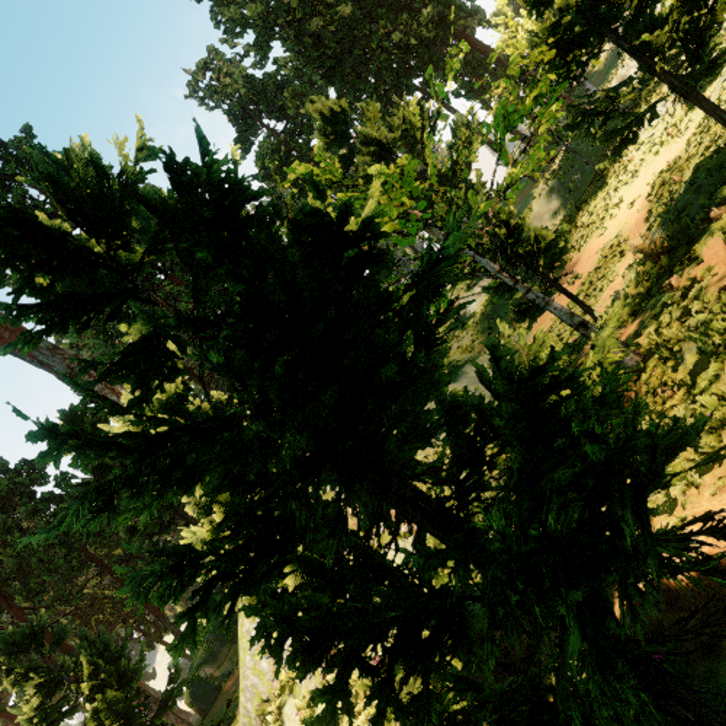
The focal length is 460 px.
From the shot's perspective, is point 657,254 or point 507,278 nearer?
point 507,278

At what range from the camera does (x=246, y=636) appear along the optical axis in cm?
1158

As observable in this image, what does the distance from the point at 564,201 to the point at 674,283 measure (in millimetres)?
23383

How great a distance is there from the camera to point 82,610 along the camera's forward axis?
1920 inches

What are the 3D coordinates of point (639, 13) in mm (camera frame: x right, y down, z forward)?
(4913, -6204, 8277)

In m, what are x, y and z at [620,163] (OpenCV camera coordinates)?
(13.17, -10.21, 23.81)

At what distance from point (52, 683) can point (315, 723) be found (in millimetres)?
19768

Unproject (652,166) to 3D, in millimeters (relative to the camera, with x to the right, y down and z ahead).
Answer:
(13224, -8987, 21279)

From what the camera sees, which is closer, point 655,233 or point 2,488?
point 655,233

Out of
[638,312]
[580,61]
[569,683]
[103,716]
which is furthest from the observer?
[103,716]

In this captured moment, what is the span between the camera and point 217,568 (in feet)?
8.69

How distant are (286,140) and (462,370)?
36175 mm

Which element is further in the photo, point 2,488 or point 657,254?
point 2,488

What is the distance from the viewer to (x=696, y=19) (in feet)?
25.2

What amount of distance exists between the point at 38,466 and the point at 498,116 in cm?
3502

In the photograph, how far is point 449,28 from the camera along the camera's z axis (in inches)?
1351

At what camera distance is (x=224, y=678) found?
2028cm

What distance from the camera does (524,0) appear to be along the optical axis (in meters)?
8.39

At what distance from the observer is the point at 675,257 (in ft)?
33.6

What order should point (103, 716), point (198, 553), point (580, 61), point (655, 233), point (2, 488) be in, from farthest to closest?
1. point (2, 488)
2. point (103, 716)
3. point (655, 233)
4. point (580, 61)
5. point (198, 553)

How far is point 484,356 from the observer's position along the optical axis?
2457 centimetres

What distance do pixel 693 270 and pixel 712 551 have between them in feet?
19.2

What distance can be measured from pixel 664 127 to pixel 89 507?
2789 centimetres
